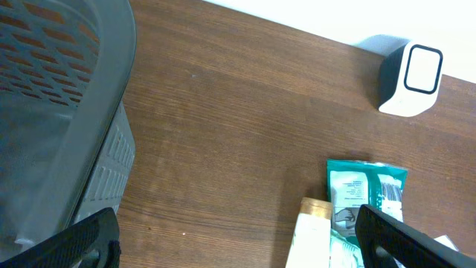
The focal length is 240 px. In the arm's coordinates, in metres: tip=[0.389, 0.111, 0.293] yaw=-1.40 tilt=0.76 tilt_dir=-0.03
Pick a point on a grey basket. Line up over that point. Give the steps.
Grey basket: at (68, 37)
Going straight down, the gripper lands at: (202, 209)
Error right in the image ≈ -0.131 m
Error up in the image ≈ 0.142 m
Image right, in the arm's axes = (cos(yaw), sin(yaw)) = (cos(-1.40), sin(-1.40)) = (0.170, -0.985)
Image up, in the arm's axes = (-sin(yaw), cos(yaw)) = (0.985, 0.170)
Move = error right × image right + error up × image up = -0.131 × (0.170, -0.985) + 0.142 × (0.985, 0.170) = (0.118, 0.153) m
New position = tip + move = (0.389, 0.111) + (0.118, 0.153) = (0.507, 0.264) m
Length of the move = √(0.118² + 0.153²) = 0.193 m
Lined up already (within 0.02 m)? 0.193 ≥ 0.02, so no
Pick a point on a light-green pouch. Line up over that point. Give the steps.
Light-green pouch: at (364, 182)
Going straight down, the gripper lands at: (202, 209)
Error right in the image ≈ 0.274 m
Error up in the image ≈ 0.046 m
Image right, in the arm's axes = (cos(yaw), sin(yaw)) = (cos(-1.40), sin(-1.40)) = (0.170, -0.985)
Image up, in the arm's axes = (-sin(yaw), cos(yaw)) = (0.985, 0.170)
Move = error right × image right + error up × image up = 0.274 × (0.170, -0.985) + 0.046 × (0.985, 0.170) = (0.092, -0.262) m
New position = tip + move = (0.389, 0.111) + (0.092, -0.262) = (0.481, -0.151) m
Length of the move = √(0.092² + (-0.262)²) = 0.278 m
Lined up already (within 0.02 m)? 0.278 ≥ 0.02, so no
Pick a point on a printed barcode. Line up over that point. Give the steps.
Printed barcode: at (390, 190)
Going straight down, the gripper lands at: (202, 209)
Error right in the image ≈ 0.313 m
Error up in the image ≈ 0.033 m
Image right, in the arm's axes = (cos(yaw), sin(yaw)) = (cos(-1.40), sin(-1.40)) = (0.170, -0.985)
Image up, in the arm's axes = (-sin(yaw), cos(yaw)) = (0.985, 0.170)
Move = error right × image right + error up × image up = 0.313 × (0.170, -0.985) + 0.033 × (0.985, 0.170) = (0.086, -0.303) m
New position = tip + move = (0.389, 0.111) + (0.086, -0.303) = (0.475, -0.192) m
Length of the move = √(0.086² + (-0.303)²) = 0.315 m
Lined up already (within 0.02 m)? 0.315 ≥ 0.02, so no
